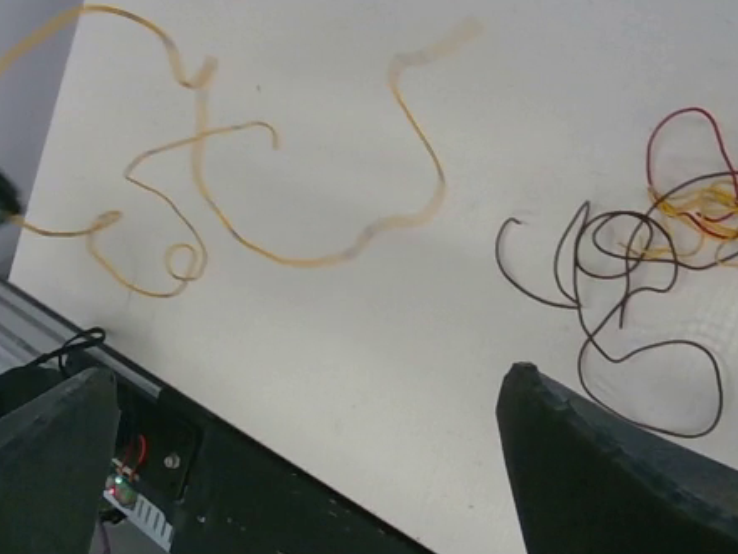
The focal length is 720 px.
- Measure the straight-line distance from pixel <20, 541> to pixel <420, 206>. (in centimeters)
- About 43.9 centimeters, straight-line.
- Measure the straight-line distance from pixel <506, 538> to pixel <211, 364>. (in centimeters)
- About 28.4 centimeters, straight-line.
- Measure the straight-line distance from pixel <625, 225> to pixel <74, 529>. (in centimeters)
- About 39.2 centimeters, straight-line.
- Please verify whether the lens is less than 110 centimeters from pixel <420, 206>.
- yes
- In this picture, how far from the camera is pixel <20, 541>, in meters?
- The camera is 0.095 meters from pixel <20, 541>.
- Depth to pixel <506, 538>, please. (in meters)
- It's 0.466 meters away.
